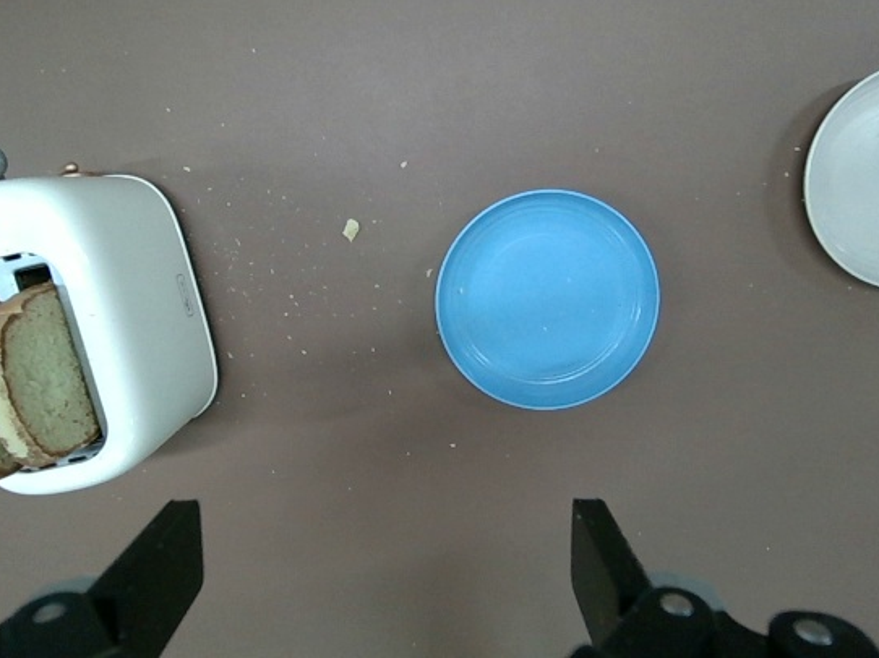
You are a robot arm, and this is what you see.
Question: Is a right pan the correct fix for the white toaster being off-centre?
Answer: no

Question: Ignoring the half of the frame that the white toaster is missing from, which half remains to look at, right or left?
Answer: left

